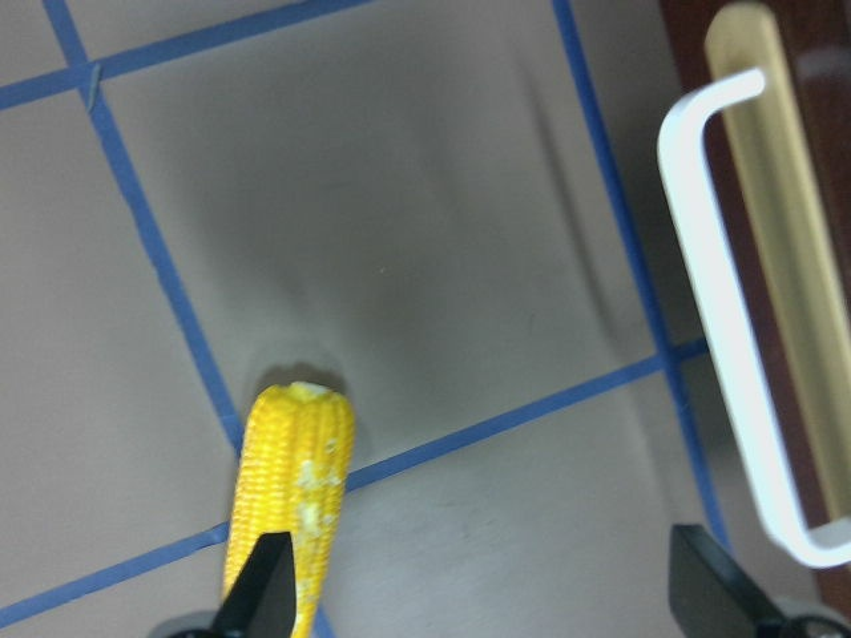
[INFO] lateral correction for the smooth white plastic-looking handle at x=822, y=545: Right.
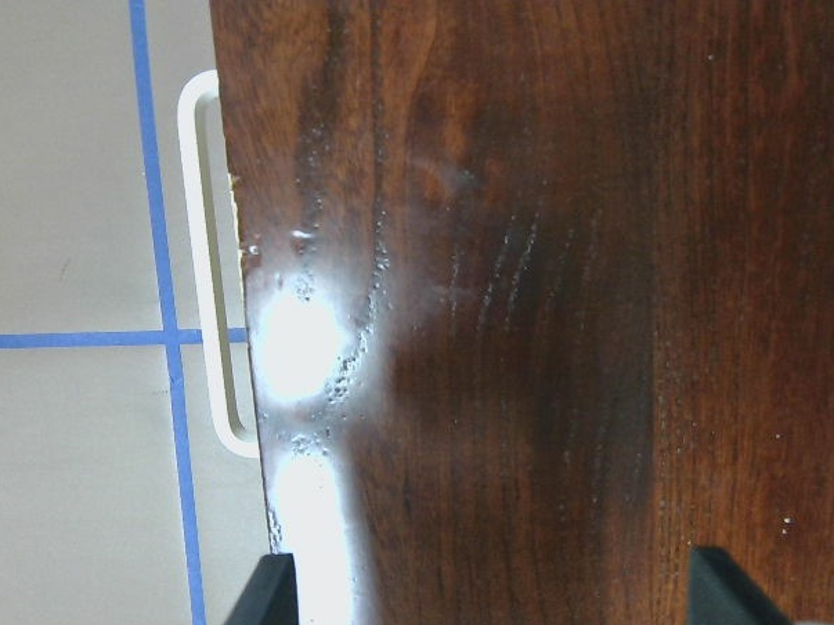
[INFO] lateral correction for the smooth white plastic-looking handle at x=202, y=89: Left.
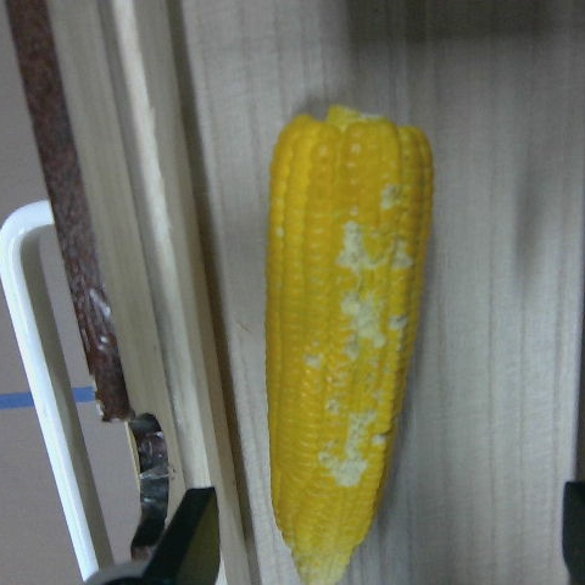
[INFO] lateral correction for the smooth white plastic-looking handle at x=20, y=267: Left.
